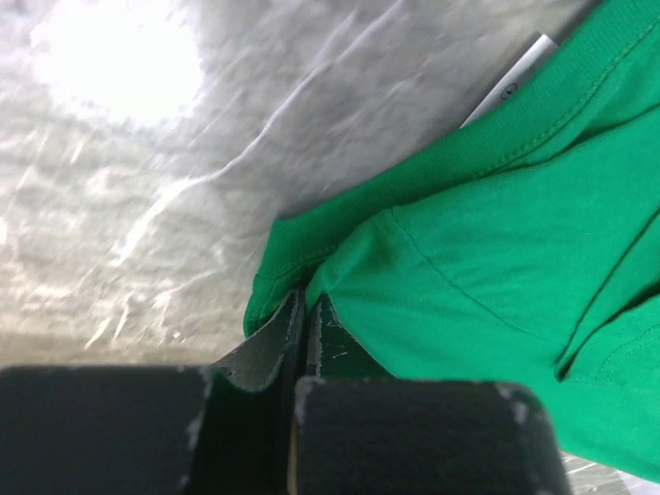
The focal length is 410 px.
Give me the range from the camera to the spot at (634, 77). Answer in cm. 11 centimetres
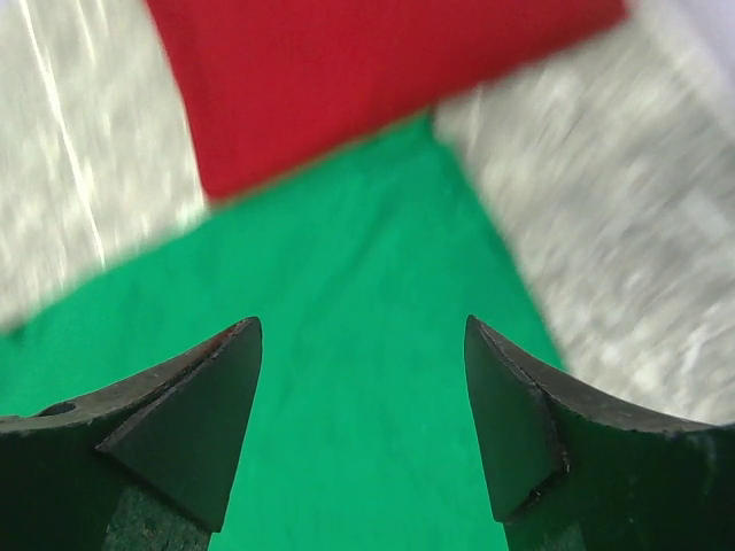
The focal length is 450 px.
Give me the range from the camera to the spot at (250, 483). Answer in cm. 31 centimetres
